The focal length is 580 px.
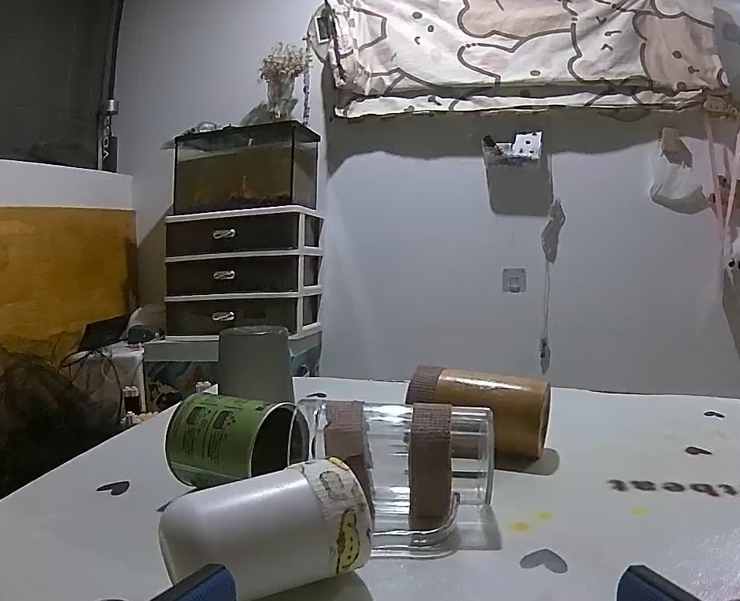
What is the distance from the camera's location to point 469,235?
4.481 ft

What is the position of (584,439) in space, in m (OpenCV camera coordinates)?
(0.216, 0.135, 0.543)

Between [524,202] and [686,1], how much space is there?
27.72 inches

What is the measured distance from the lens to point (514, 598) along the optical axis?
0.266m

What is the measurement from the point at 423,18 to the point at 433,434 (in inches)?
49.95

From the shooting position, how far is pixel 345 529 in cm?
27.3

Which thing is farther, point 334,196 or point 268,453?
point 334,196

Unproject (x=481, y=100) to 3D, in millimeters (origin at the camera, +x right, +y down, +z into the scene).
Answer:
(247, -482, 1296)

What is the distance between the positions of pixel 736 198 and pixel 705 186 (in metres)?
0.084

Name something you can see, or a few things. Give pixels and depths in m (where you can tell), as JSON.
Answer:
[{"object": "fallen glass mug", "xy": [421, 471]}, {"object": "white cup", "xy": [266, 537], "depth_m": 0.254}]

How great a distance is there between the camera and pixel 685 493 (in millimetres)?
393

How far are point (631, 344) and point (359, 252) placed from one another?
27.42 inches

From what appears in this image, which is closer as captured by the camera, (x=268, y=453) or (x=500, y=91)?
(x=268, y=453)

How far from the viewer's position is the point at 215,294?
1271mm

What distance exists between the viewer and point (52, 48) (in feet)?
4.134

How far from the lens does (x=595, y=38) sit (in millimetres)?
1235

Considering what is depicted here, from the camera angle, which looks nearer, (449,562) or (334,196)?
(449,562)

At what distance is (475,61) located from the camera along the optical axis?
1.298 metres
